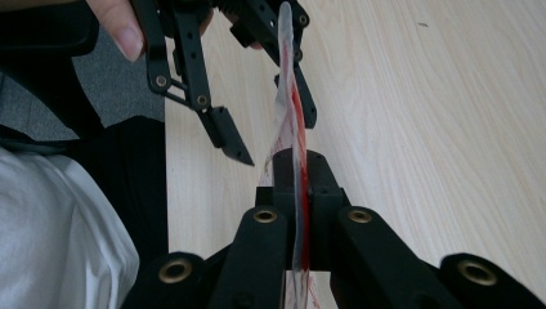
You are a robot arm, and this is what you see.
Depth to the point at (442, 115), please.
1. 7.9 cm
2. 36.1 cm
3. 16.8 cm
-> 2
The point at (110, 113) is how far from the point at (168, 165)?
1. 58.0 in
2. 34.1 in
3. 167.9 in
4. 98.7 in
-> 2
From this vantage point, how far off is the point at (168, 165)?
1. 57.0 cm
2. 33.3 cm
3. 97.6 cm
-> 2
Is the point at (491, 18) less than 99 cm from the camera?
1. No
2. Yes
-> 2
